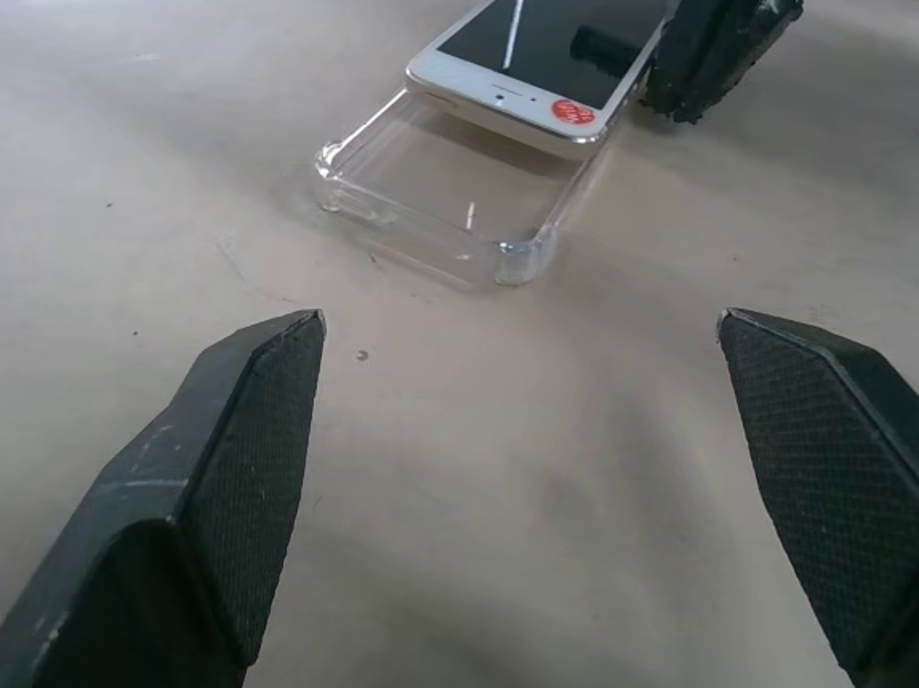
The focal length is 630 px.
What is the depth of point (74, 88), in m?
0.162
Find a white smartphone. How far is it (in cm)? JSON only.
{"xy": [548, 60], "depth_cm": 18.4}
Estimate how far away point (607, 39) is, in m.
0.196
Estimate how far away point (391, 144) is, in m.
0.165
